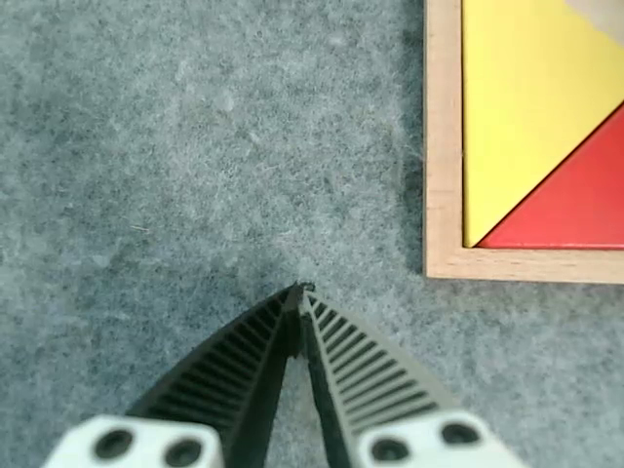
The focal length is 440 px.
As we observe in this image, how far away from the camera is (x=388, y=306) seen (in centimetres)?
13.4

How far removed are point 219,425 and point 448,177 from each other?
0.088 meters

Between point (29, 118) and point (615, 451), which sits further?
point (29, 118)

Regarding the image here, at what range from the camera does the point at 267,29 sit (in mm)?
147

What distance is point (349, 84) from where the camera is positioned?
0.465ft

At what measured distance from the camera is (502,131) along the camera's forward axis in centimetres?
12.4

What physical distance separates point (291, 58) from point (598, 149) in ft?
0.311

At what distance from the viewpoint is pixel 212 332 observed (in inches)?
5.54

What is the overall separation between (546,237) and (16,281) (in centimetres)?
16.9

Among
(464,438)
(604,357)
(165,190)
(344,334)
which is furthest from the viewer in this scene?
(165,190)

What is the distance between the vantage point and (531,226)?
12.0 cm

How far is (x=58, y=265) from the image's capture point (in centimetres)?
15.0

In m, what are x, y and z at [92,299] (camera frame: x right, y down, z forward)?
(-0.073, 0.022, 0.147)

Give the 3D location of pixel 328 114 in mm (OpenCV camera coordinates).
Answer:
(5, -38, 142)

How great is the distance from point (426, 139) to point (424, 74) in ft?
0.066

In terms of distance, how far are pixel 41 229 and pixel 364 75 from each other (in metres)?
0.121

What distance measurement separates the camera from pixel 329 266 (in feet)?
0.451

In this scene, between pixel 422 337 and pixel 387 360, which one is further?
pixel 422 337

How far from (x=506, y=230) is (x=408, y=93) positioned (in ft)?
0.172

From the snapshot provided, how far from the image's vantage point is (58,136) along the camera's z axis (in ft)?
0.507

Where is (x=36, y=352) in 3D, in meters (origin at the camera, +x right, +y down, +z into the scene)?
(-0.092, 0.040, 0.148)

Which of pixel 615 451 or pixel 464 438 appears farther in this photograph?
pixel 615 451

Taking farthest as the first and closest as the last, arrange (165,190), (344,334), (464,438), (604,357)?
(165,190) > (604,357) > (344,334) > (464,438)
